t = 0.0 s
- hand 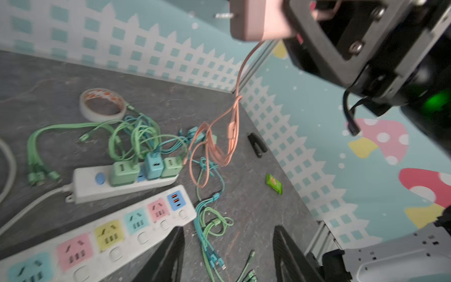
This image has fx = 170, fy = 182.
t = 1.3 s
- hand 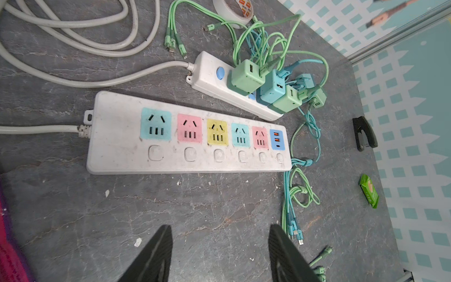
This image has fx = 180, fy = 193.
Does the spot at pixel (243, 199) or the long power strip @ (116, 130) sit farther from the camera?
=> Of the two, the spot at pixel (243, 199) and the long power strip @ (116, 130), the farther is the spot at pixel (243, 199).
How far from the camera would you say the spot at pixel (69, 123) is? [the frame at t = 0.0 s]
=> From where the picture was taken, the spot at pixel (69, 123) is about 35.8 centimeters away.
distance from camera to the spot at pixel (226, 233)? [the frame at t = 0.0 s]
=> The spot at pixel (226, 233) has a depth from the camera of 42.8 centimeters.
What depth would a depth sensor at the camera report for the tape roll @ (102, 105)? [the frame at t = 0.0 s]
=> The camera sees the tape roll @ (102, 105) at a depth of 42.5 centimeters.
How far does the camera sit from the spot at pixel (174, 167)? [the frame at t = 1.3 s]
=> The distance from the camera to the spot at pixel (174, 167) is 20.8 centimeters.
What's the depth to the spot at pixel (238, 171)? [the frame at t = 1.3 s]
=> The estimated depth of the spot at pixel (238, 171) from the camera is 26.4 centimeters.
